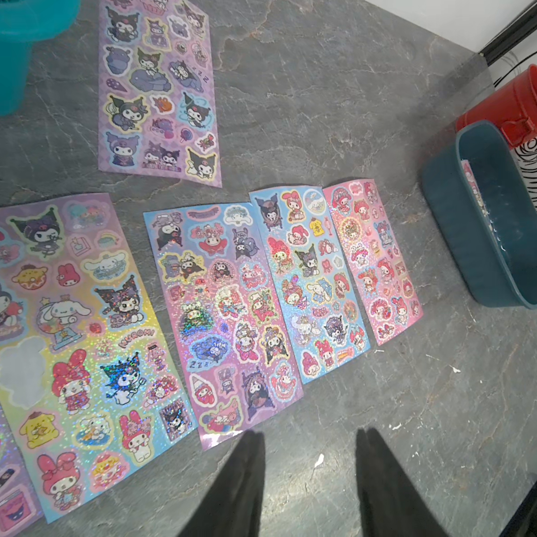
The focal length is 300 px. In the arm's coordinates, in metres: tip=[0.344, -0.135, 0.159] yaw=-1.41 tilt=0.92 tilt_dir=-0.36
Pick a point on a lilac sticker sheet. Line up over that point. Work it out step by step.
Lilac sticker sheet: pixel (158, 137)
Going straight down, the gripper lands at: (196, 400)
Error right in the picture ≈ -0.049 m
Error up in the picture ≈ 0.187 m
Picture right, in the arm's axes = (cos(yaw), sin(yaw)) = (cos(-1.41), sin(-1.41)) = (0.160, -0.987)
Picture up, in the arm's axes = (-sin(yaw), cos(yaw)) = (0.987, 0.160)
Move = error right × picture right + error up × picture up = -0.049 × (0.160, -0.987) + 0.187 × (0.987, 0.160) = (0.177, 0.078) m
New position = tip + move = (0.344, -0.135) + (0.177, 0.078) = (0.521, -0.057) m
Length of the move = √(0.177² + 0.078²) = 0.193 m
Lined up already (within 0.02 m)? 0.193 ≥ 0.02, so no
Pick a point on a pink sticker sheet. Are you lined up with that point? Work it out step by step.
Pink sticker sheet: pixel (364, 228)
Going straight down, the gripper lands at: (196, 400)
Error right in the picture ≈ 0.164 m
Error up in the picture ≈ 0.161 m
Picture right, in the arm's axes = (cos(yaw), sin(yaw)) = (cos(-1.41), sin(-1.41)) = (0.160, -0.987)
Picture up, in the arm's axes = (-sin(yaw), cos(yaw)) = (0.987, 0.160)
Move = error right × picture right + error up × picture up = 0.164 × (0.160, -0.987) + 0.161 × (0.987, 0.160) = (0.185, -0.136) m
New position = tip + move = (0.344, -0.135) + (0.185, -0.136) = (0.529, -0.271) m
Length of the move = √(0.185² + (-0.136)²) = 0.230 m
Lined up (within 0.02 m)? 0.230 ≥ 0.02, so no
